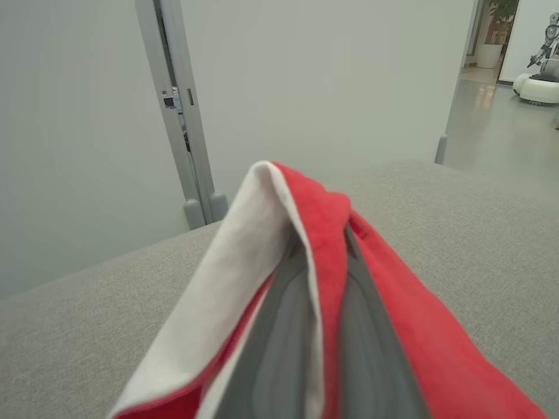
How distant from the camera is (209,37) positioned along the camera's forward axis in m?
0.595

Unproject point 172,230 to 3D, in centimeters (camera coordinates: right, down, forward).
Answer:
(-26.8, 5.3, 75.2)

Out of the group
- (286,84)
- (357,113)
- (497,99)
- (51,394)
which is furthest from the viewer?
(497,99)

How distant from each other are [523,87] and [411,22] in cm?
266.1

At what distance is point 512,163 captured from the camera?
4.686ft

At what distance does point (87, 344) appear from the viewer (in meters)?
0.268

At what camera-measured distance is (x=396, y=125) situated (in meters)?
0.958

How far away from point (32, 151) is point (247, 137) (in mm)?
420

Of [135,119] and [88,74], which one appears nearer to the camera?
[88,74]

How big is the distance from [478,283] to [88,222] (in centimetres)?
72.3

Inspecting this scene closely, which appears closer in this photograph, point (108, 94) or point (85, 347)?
point (85, 347)

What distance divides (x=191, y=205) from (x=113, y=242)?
189mm

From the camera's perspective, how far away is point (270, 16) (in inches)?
24.58

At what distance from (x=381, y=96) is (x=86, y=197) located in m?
0.833

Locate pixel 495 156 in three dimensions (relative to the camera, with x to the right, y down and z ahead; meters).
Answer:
(1.272, -0.311, 1.518)

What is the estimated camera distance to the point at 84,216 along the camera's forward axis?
2.097ft

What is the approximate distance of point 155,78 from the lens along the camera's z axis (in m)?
0.587

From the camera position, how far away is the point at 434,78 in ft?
3.032

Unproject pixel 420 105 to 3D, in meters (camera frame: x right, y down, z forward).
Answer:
(0.508, -0.378, 0.958)

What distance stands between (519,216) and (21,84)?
83.8 cm

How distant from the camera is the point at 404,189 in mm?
479

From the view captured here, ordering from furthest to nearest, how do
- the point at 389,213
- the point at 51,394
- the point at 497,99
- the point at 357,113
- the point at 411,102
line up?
1. the point at 497,99
2. the point at 411,102
3. the point at 357,113
4. the point at 389,213
5. the point at 51,394

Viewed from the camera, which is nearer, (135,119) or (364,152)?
(135,119)
